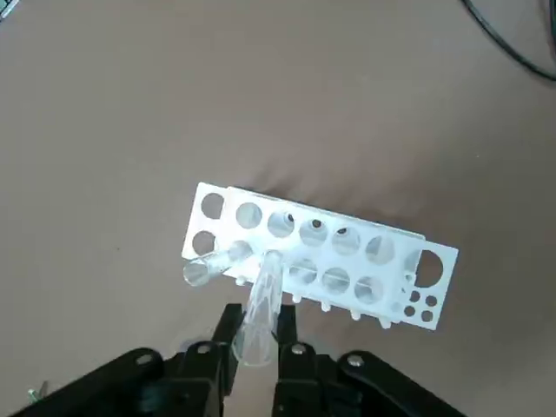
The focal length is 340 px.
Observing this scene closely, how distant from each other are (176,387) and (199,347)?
27 millimetres

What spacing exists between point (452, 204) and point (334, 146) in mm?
140

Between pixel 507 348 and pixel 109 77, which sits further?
pixel 109 77

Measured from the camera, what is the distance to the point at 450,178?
1.171 ft

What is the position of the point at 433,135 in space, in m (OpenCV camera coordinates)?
(0.165, -0.083, 0.357)

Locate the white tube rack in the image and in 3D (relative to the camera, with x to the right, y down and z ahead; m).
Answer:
(317, 264), at (0.031, 0.042, 0.280)

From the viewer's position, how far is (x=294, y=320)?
0.443 ft

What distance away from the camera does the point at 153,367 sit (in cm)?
10.2

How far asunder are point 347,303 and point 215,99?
10.53 inches

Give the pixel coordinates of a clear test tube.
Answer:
(261, 305)

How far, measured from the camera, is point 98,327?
16.58 inches

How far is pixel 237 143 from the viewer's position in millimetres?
386

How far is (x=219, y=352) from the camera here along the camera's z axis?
0.362ft

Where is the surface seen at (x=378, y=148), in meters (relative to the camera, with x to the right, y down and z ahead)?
(0.107, -0.070, 0.366)

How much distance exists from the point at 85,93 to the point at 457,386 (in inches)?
21.64

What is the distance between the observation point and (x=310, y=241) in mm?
282

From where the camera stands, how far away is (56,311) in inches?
16.88

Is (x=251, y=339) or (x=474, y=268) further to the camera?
(x=474, y=268)

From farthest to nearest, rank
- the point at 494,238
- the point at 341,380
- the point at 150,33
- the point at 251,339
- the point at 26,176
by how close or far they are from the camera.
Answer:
the point at 26,176 > the point at 150,33 > the point at 494,238 > the point at 251,339 > the point at 341,380
